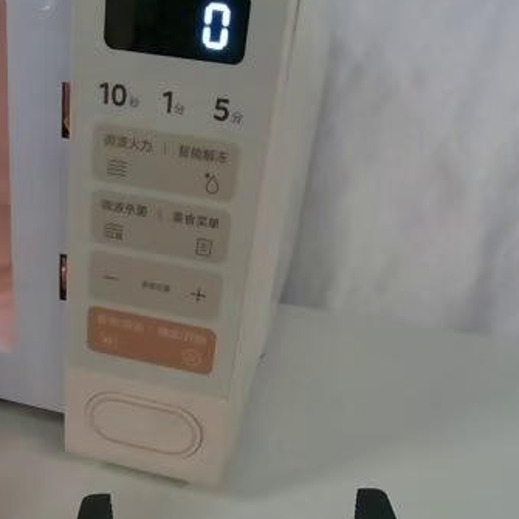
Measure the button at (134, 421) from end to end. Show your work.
True size ≈ 5.6 cm
Opposite edges: (87, 411), (200, 437)
Size in the image = √((200 - 87)² + (437 - 411)²) = 116 px
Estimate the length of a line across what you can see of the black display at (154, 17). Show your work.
True size ≈ 5.2 cm
Opposite edges: (105, 12), (247, 28)
Size in the image = √((247 - 105)² + (28 - 12)²) = 143 px
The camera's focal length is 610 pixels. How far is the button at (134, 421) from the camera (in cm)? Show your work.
Distance = focal length × true size / size in the image = 610 × 5.6 / 116 = 29.4 cm
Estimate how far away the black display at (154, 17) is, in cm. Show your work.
Distance = focal length × true size / size in the image = 610 × 5.2 / 143 = 22.2 cm
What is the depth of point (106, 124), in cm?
23.7
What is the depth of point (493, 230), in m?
0.57
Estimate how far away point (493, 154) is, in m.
0.54
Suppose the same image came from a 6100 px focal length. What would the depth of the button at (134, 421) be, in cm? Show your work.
Distance = focal length × true size / size in the image = 6100 × 5.6 / 116 = 294.5 cm
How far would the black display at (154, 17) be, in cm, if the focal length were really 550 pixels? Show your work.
Distance = focal length × true size / size in the image = 550 × 5.2 / 143 = 20.0 cm
